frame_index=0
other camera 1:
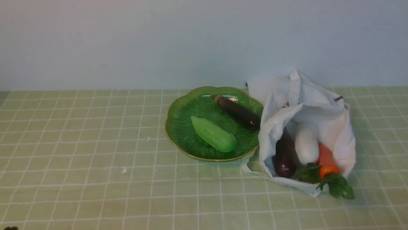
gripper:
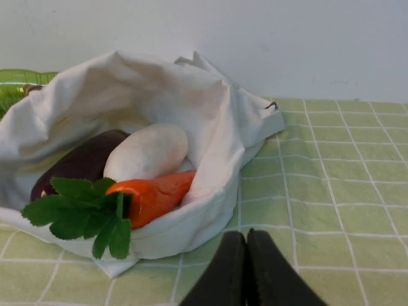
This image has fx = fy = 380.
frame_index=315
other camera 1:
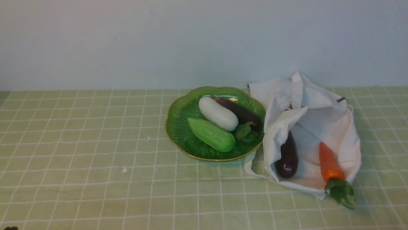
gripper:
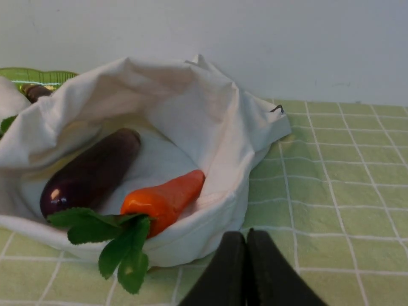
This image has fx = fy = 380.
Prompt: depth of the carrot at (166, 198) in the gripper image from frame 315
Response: 30.1 centimeters

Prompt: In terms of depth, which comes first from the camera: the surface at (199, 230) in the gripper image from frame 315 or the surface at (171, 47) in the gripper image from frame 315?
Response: the surface at (199, 230) in the gripper image from frame 315

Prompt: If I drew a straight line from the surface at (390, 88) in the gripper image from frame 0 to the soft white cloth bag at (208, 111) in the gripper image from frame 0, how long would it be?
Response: 31.5 centimeters

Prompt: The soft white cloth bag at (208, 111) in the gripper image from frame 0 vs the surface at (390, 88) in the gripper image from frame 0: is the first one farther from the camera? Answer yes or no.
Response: no

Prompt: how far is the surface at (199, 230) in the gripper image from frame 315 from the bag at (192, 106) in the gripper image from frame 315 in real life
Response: 16.3 centimeters

